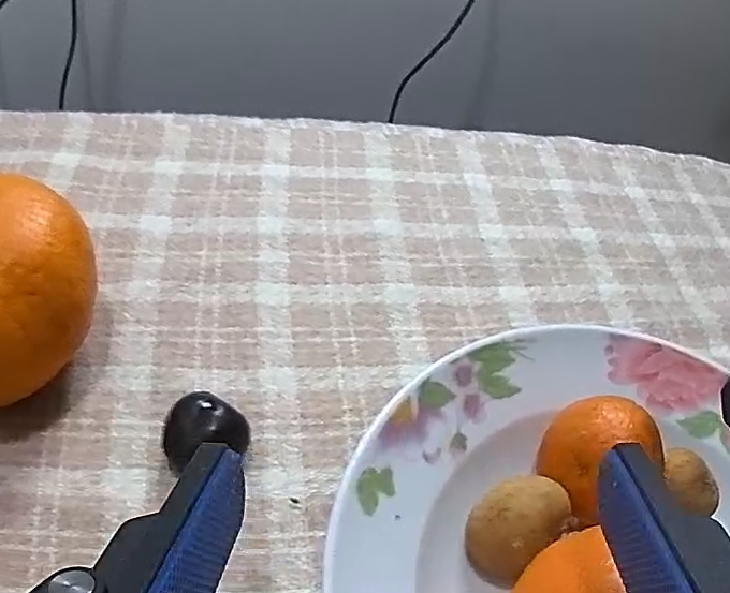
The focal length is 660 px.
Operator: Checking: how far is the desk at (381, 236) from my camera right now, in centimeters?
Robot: About 27.8 centimeters.
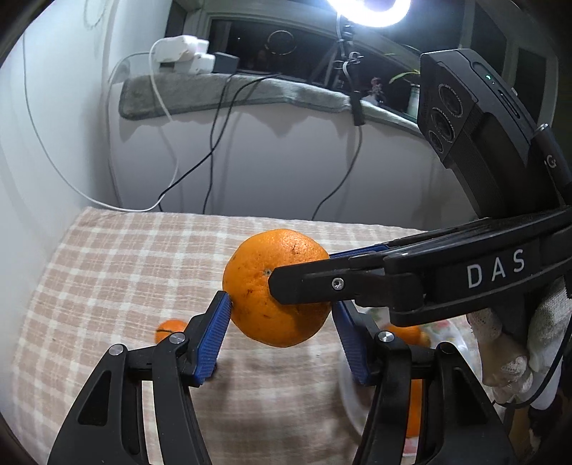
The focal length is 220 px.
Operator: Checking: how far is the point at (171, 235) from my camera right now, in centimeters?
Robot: About 26.5 centimeters.
